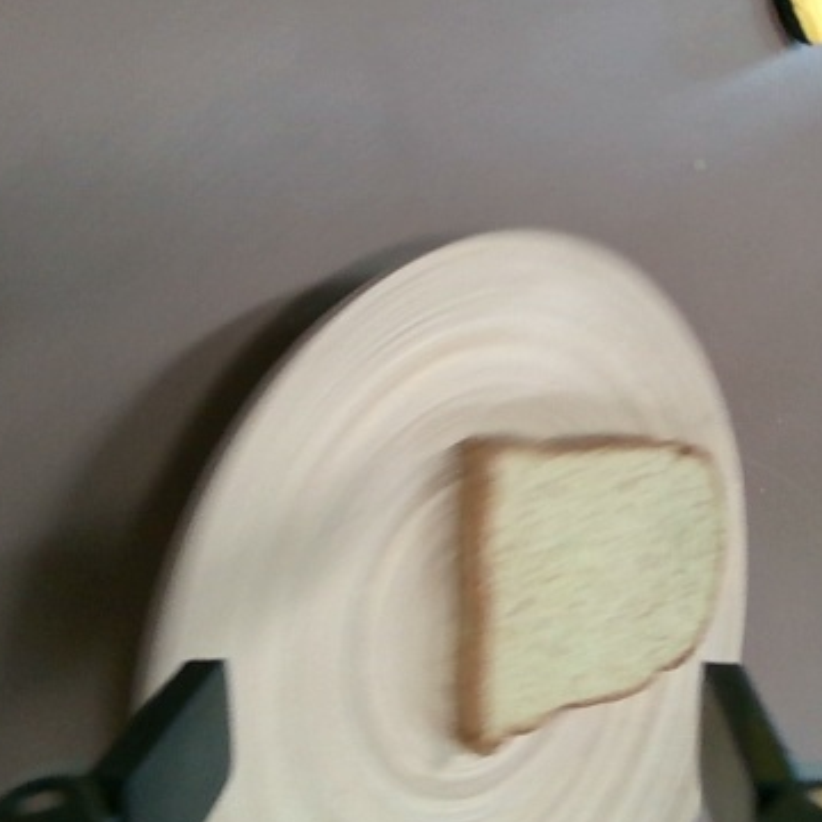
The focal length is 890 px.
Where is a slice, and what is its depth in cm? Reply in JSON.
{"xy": [592, 537], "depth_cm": 35.8}
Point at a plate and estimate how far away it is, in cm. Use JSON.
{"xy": [359, 818], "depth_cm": 29.5}
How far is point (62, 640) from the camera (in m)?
0.235
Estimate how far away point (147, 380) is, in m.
0.253
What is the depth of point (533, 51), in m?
0.380
